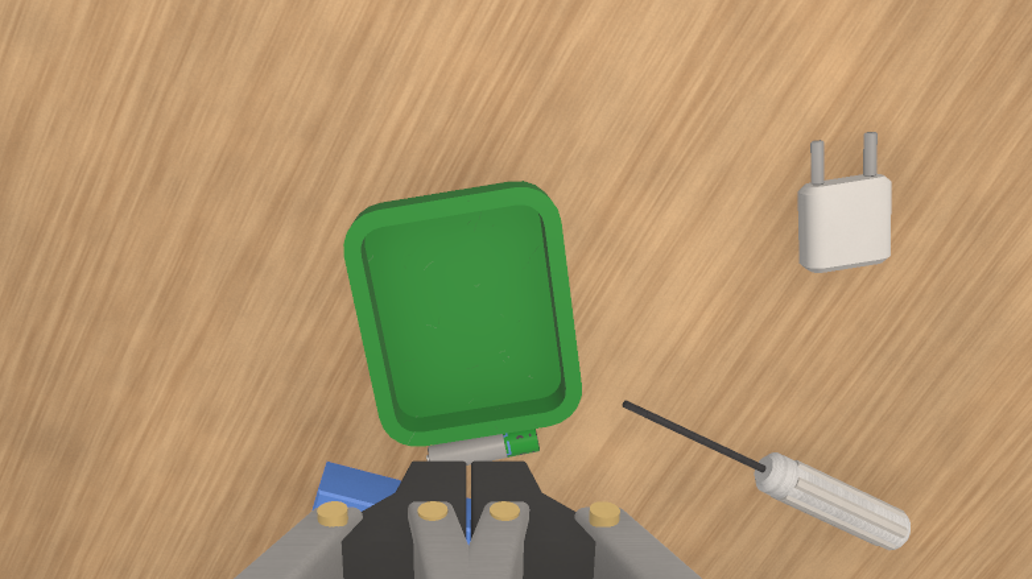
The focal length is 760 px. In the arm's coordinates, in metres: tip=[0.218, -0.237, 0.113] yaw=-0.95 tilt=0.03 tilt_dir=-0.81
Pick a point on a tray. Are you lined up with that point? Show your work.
Tray: at (465, 313)
Spot straight below the gripper: (457, 277)
Error right in the picture ≈ 0.002 m
Error up in the picture ≈ -0.014 m
Picture right, in the arm's axes = (cos(yaw), sin(yaw)) = (cos(-0.95), sin(-0.95)) = (0.582, -0.813)
Picture up, in the arm's axes = (-sin(yaw), cos(yaw)) = (0.813, 0.582)
Move = error right × picture right + error up × picture up = 0.002 × (0.582, -0.813) + (-0.014) × (0.813, 0.582) = (-0.010, -0.010) m
Target = tip + move = (0.218, -0.237) + (-0.010, -0.010) = (0.208, -0.247) m
Length of the move = √((-0.010)² + (-0.010)²) = 0.014 m
Lined up (within 0.02 m)? 0.014 < 0.02, so yes
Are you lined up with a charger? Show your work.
Charger: at (845, 214)
Spot straight below the gripper: (457, 277)
Error right in the picture ≈ 0.138 m
Error up in the picture ≈ 0.025 m
Picture right, in the arm's axes = (cos(yaw), sin(yaw)) = (cos(-0.95), sin(-0.95)) = (0.582, -0.813)
Picture up, in the arm's axes = (-sin(yaw), cos(yaw)) = (0.813, 0.582)
Move = error right × picture right + error up × picture up = 0.138 × (0.582, -0.813) + 0.025 × (0.813, 0.582) = (0.101, -0.098) m
Target = tip + move = (0.218, -0.237) + (0.101, -0.098) = (0.319, -0.335) m
Length of the move = √(0.101² + (-0.098)²) = 0.141 m
Lined up (within 0.02 m)? 0.141 ≥ 0.02, so no
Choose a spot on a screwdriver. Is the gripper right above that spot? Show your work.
Screwdriver: at (812, 491)
Spot straight below the gripper: (457, 277)
Error right in the picture ≈ 0.140 m
Error up in the picture ≈ -0.084 m
Picture right, in the arm's axes = (cos(yaw), sin(yaw)) = (cos(-0.95), sin(-0.95)) = (0.582, -0.813)
Picture up, in the arm's axes = (-sin(yaw), cos(yaw)) = (0.813, 0.582)
Move = error right × picture right + error up × picture up = 0.140 × (0.582, -0.813) + (-0.084) × (0.813, 0.582) = (0.013, -0.163) m
Target = tip + move = (0.218, -0.237) + (0.013, -0.163) = (0.231, -0.400) m
Length of the move = √(0.013² + (-0.163)²) = 0.164 m
Lined up (within 0.02 m)? 0.164 ≥ 0.02, so no
